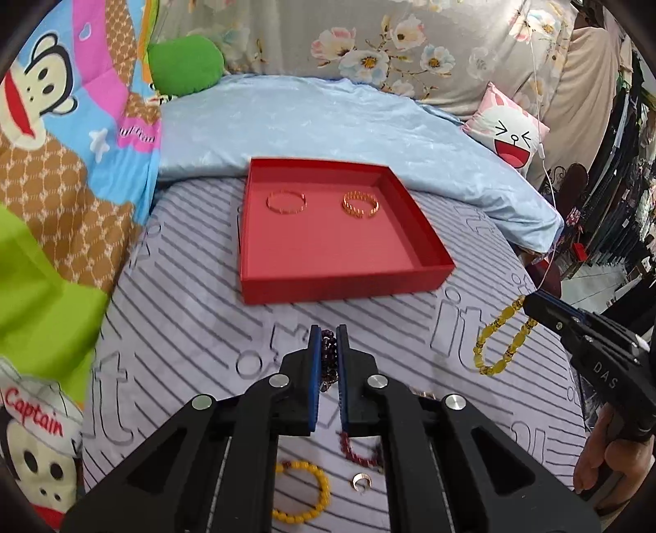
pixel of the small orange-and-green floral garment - not in view
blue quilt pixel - (328, 123)
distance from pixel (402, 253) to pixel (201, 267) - 265 millimetres
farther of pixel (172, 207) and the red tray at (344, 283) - pixel (172, 207)
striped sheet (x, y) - (185, 327)
